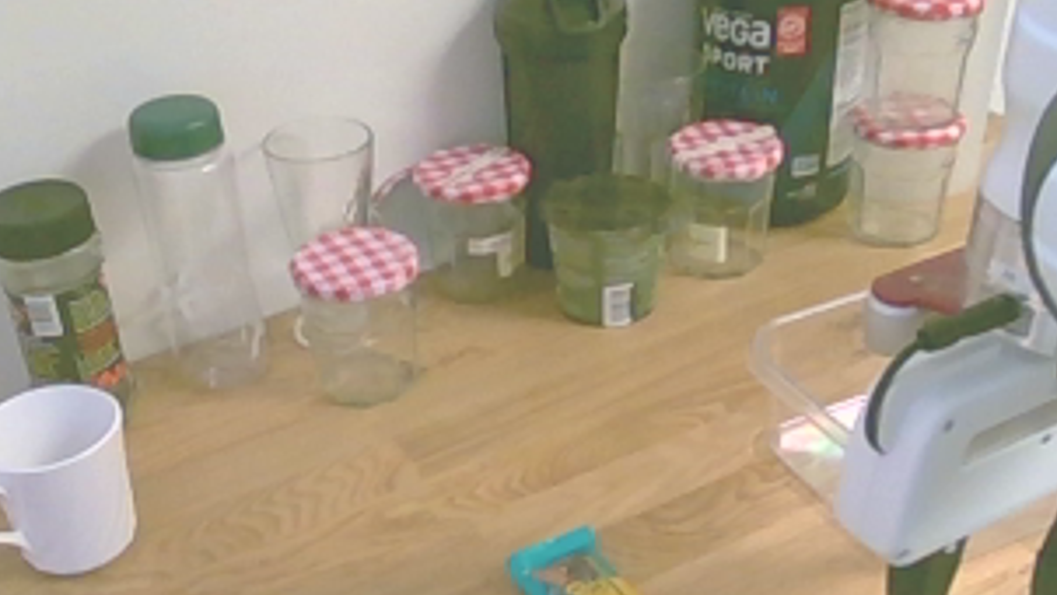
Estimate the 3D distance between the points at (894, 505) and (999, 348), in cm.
7.1
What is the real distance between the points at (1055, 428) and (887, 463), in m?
0.08
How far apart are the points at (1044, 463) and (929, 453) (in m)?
0.08
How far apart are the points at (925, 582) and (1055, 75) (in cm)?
20.8
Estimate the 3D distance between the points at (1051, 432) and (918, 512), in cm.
7.0
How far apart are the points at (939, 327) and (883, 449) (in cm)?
4.9
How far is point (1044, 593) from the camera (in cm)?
64.1
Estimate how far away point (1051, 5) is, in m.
0.45
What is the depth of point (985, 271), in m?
0.51
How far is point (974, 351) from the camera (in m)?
0.51
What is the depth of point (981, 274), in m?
0.51
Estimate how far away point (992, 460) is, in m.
0.52
